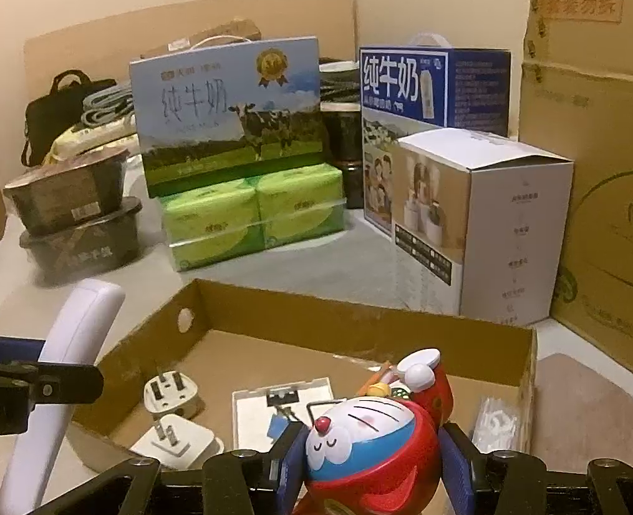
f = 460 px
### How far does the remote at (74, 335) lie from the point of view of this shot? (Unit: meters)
0.214m

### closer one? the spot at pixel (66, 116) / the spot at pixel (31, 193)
the spot at pixel (31, 193)

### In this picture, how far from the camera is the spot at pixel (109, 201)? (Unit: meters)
0.659m

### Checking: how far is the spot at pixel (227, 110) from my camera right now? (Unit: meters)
0.640m

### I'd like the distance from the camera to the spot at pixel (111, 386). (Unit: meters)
0.367m

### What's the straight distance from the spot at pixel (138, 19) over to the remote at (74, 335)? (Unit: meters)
1.672m

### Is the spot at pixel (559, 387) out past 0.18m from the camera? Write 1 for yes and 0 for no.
1

